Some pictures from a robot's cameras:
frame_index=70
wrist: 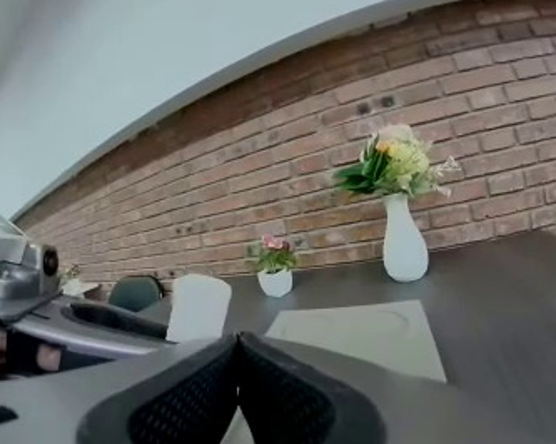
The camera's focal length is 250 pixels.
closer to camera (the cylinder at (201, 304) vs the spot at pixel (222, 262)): cylinder at (201, 304)
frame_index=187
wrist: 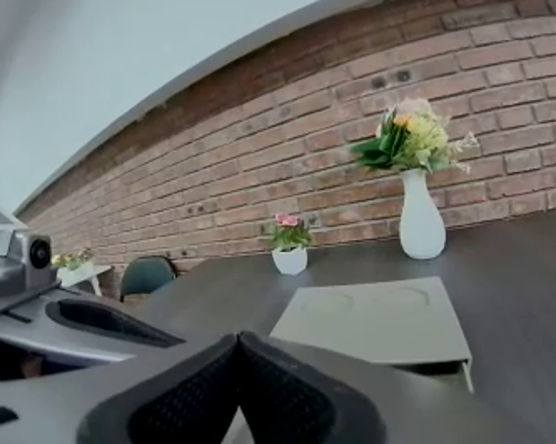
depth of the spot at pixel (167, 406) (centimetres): 6.2
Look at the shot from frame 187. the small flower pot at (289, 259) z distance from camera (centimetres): 65.4
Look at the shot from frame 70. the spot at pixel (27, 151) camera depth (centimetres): 114.0
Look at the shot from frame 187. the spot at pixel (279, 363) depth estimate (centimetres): 8.3
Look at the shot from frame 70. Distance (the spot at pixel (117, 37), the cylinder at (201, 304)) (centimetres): 117.6
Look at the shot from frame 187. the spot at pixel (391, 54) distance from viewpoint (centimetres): 60.2
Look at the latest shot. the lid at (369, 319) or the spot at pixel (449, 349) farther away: lid at (369, 319)
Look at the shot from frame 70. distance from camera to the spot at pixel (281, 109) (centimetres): 75.9
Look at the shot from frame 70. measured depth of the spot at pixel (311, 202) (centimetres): 78.9
